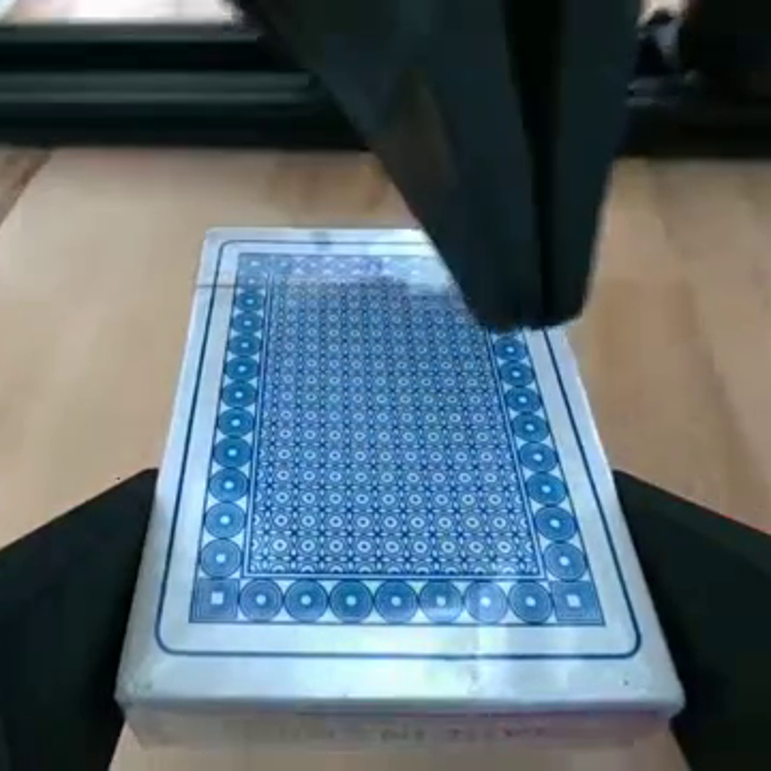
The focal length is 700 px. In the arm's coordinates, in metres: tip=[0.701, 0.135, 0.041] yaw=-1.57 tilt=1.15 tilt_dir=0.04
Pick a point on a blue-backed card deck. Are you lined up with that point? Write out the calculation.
Blue-backed card deck: pixel (395, 482)
Where the gripper would land if lowered straight down: (392, 506)
Gap right in the picture ≈ 0.000 m
Gap up in the picture ≈ 0.000 m
Picture right, in the arm's axes = (cos(yaw), sin(yaw)) = (cos(-1.57), sin(-1.57)) = (0.001, -1.000)
Picture up, in the arm's axes = (-sin(yaw), cos(yaw)) = (1.000, 0.001)
Move = gap right × picture right + gap up × picture up = 0.000 × (0.001, -1.000) + 0.000 × (1.000, 0.001) = (0.000, 0.000) m
Goal = tip + move = (0.701, 0.135) + (0.000, 0.000) = (0.701, 0.135) m
Distance to move = √(0.000² + 0.000²) = 0.000 m
Lined up (within 0.02 m)? 0.000 < 0.02, so yes
